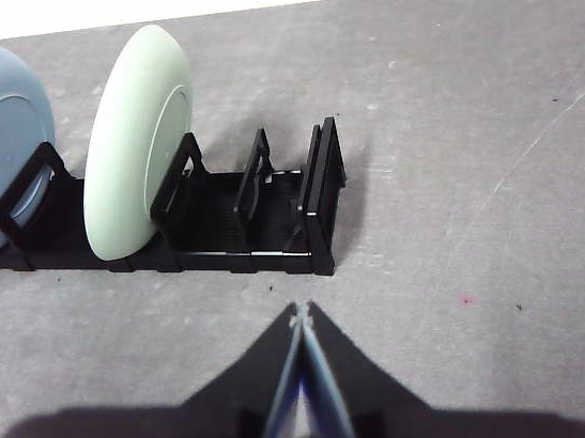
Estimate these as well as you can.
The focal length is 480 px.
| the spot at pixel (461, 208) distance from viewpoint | 428 mm |
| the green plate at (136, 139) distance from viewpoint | 337 mm |
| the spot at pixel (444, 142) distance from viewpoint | 488 mm |
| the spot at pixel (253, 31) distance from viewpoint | 732 mm |
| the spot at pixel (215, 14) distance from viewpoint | 798 mm |
